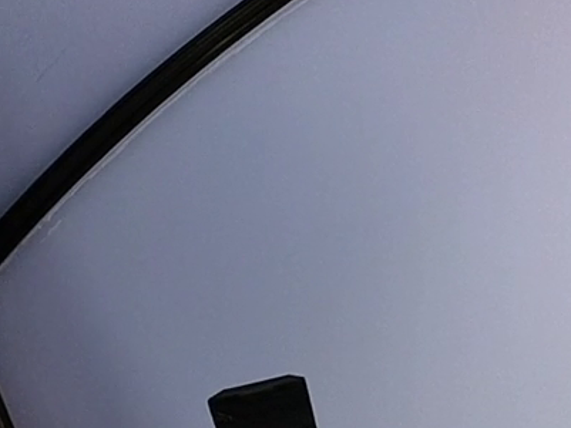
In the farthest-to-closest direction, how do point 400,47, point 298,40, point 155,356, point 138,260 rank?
point 298,40
point 400,47
point 138,260
point 155,356

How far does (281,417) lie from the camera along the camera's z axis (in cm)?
12.3

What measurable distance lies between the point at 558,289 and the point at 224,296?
0.296 m

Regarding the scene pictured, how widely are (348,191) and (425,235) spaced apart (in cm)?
8.7

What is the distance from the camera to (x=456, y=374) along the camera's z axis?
1.148ft

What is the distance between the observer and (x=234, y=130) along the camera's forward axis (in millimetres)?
541

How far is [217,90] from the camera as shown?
1.917ft

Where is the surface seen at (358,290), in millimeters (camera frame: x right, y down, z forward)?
(62, 65, 409)

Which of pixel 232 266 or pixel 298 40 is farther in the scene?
pixel 298 40

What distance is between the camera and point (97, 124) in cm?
58.5

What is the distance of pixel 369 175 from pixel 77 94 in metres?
0.362

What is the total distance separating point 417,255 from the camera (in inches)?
16.06

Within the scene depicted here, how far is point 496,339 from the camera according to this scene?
1.160ft

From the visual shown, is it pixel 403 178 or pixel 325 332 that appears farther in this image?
pixel 403 178

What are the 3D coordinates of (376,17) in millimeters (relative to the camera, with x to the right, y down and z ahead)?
(110, -245, 566)

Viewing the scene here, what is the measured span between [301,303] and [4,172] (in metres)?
0.400

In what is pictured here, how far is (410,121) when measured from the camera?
47.7 cm

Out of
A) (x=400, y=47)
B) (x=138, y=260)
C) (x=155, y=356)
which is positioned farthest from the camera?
(x=400, y=47)

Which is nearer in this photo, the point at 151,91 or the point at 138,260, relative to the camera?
the point at 138,260

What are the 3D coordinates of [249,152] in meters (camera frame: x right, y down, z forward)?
(-0.038, -0.065, 0.519)

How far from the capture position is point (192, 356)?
0.424 meters

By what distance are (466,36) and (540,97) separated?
0.394 ft

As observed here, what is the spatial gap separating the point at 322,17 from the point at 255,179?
0.250 meters
